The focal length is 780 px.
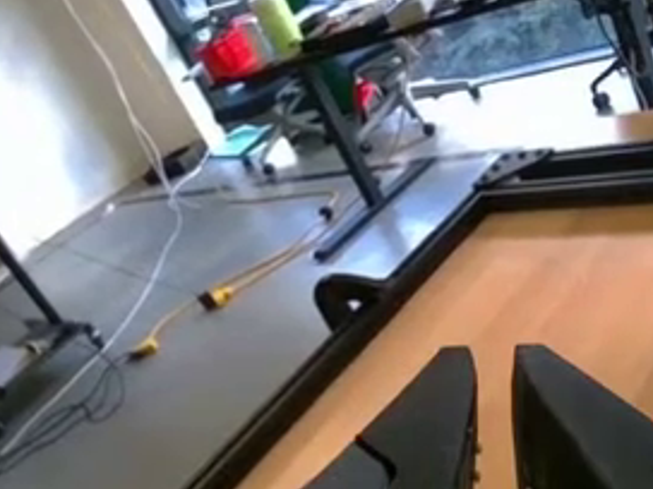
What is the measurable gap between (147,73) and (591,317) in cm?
512.4

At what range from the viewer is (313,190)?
442.0 centimetres

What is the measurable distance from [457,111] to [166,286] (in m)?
1.897

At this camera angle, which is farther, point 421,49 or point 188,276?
point 421,49

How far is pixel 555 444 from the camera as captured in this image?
0.079 m

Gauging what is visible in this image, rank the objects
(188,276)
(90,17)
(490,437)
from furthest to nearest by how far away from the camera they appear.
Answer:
(90,17), (188,276), (490,437)

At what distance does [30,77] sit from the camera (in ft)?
16.303

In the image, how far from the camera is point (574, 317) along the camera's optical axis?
20.54 inches

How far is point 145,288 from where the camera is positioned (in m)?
4.156

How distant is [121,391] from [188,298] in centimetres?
70.5

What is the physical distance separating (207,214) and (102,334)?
49.75 inches

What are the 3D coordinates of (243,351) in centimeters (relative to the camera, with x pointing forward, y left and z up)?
(301.3, 30.5, -40.6)

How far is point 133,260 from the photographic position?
474.6cm

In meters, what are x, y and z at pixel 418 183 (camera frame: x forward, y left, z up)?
(3.731, -0.453, 0.295)

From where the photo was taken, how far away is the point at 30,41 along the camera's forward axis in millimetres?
4942

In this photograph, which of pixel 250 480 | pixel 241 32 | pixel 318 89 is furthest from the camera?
pixel 318 89

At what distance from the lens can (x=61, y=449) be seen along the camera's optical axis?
9.741 ft

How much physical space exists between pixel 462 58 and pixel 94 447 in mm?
2916

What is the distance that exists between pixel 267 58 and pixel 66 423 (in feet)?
5.296

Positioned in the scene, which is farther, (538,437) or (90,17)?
(90,17)

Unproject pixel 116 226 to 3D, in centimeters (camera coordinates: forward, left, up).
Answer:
(546.9, 139.9, 12.1)

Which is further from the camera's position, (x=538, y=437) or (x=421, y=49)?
(x=421, y=49)

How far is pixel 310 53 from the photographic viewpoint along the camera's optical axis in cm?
272.7
